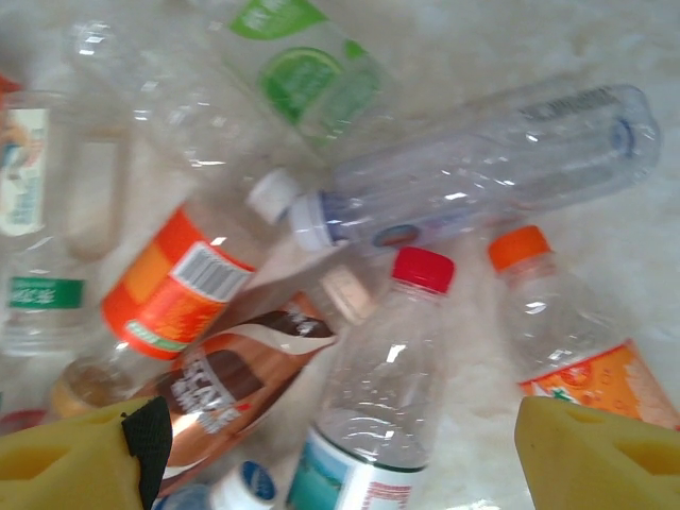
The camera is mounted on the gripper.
- If this photo were printed mirror-reversed across a two-page spread, which page would the orange-label bottle at <183, 281> be on, left or right?
- Right.
- If the orange-label bottle at <183, 281> is handed over to where the red cap at <421, 268> sits, which way does it travel in the image, right or left?
- Right.
